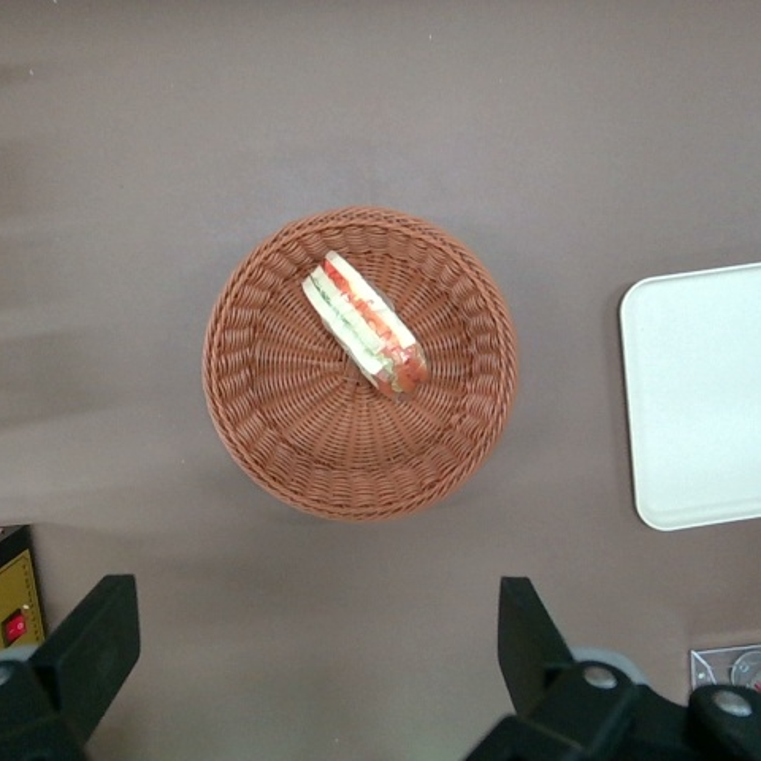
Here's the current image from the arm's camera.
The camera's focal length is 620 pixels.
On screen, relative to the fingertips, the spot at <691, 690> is lower.
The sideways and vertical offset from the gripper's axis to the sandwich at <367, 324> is 1.3 cm to the right and 4.7 cm up.
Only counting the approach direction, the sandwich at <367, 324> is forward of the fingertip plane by 36.5 cm.
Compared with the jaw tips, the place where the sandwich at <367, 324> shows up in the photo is higher.
